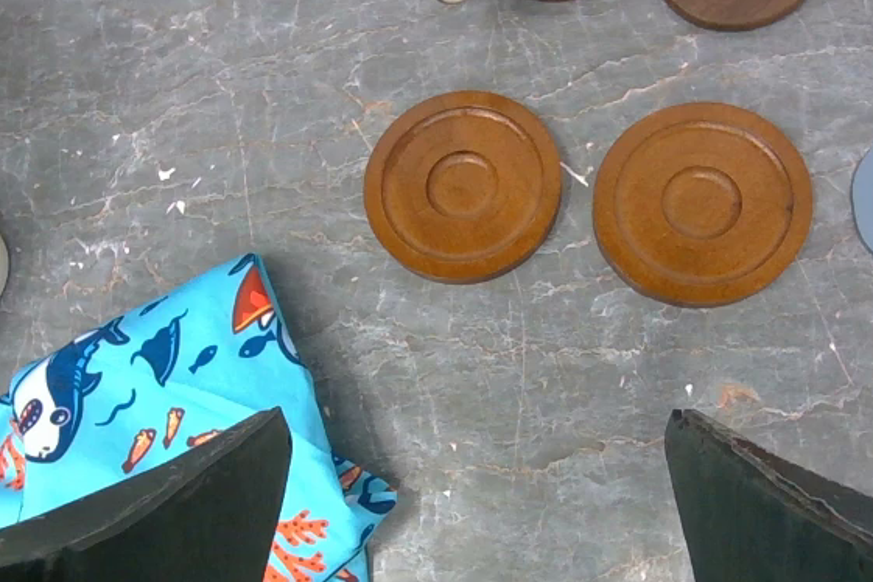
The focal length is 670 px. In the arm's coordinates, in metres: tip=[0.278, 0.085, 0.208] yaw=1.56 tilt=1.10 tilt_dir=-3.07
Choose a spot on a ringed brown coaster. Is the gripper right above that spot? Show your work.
Ringed brown coaster: pixel (730, 2)
Going straight down, the gripper lands at: (540, 460)
Error right in the picture ≈ 0.109 m
Error up in the picture ≈ 0.245 m
Picture right, in the arm's axes = (cos(yaw), sin(yaw)) = (cos(1.56), sin(1.56)) = (0.011, 1.000)
Picture up, in the arm's axes = (-sin(yaw), cos(yaw)) = (-1.000, 0.011)
Move = error right · picture right + error up · picture up = 0.109 · (0.011, 1.000) + 0.245 · (-1.000, 0.011) = (-0.244, 0.112) m
New position = tip + move = (0.278, 0.085) + (-0.244, 0.112) = (0.034, 0.197) m
Length of the move = √((-0.244)² + 0.112²) = 0.268 m
Lined up (within 0.02 m)? 0.268 ≥ 0.02, so no
